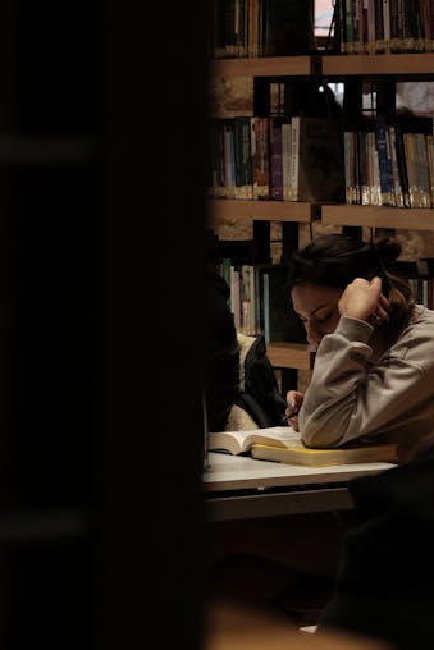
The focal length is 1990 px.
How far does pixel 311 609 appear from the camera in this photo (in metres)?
4.64

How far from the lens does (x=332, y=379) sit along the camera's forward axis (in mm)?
4730

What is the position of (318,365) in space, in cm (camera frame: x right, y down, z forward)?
(24, 10, 477)

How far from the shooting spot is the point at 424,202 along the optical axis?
19.6 ft

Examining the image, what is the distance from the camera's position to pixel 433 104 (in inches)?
379

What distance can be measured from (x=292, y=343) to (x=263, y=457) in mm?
1923

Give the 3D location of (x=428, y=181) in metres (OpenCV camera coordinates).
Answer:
(0.64, -0.43, 5.98)

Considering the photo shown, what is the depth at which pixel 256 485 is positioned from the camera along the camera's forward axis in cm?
434

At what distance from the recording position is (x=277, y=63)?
20.9ft

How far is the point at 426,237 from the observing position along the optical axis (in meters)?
9.45

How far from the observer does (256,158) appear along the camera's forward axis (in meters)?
6.59

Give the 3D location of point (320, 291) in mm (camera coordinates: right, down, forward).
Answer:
(263, -86, 5055)

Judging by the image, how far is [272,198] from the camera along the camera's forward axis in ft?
21.5

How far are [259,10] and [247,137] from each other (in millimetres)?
428
